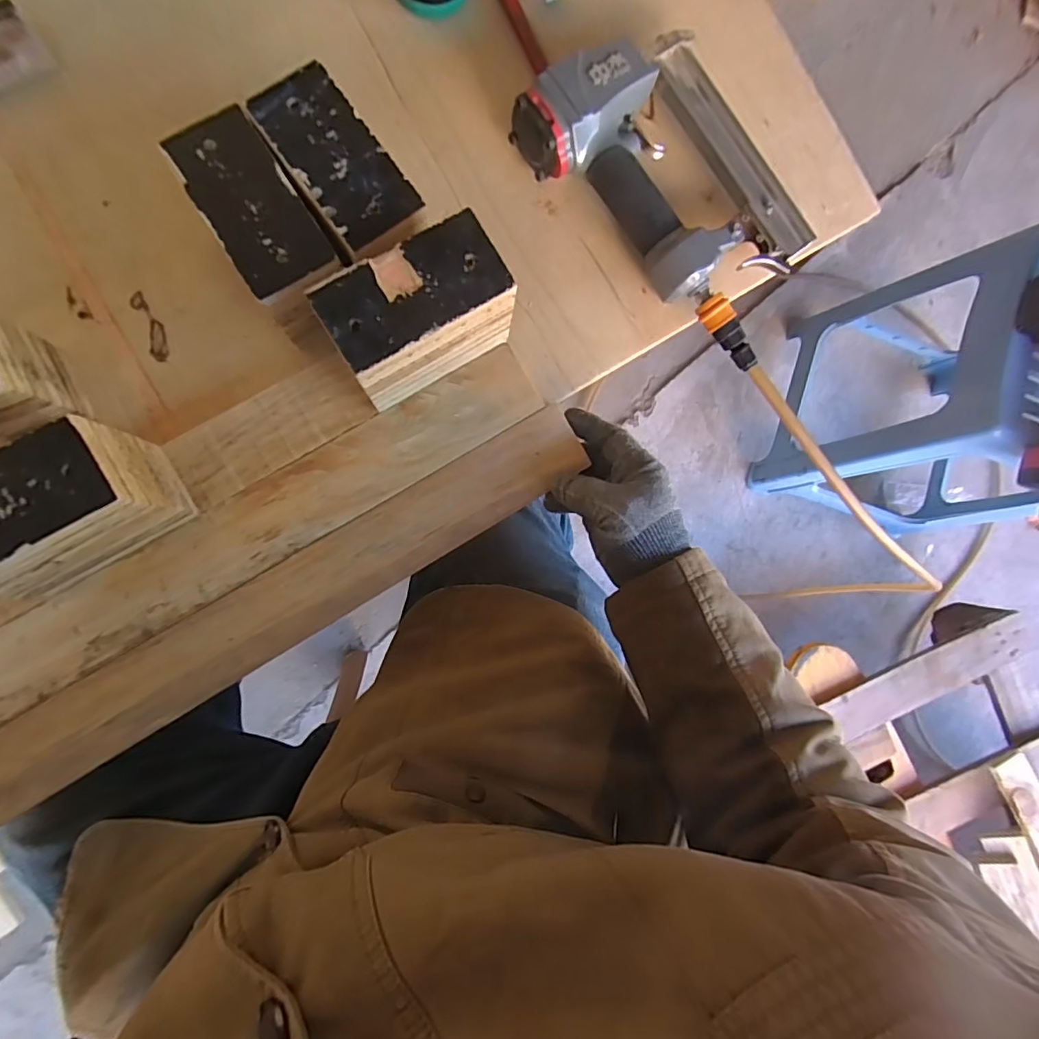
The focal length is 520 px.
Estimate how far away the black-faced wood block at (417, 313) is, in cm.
36.7
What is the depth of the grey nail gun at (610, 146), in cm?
42.8
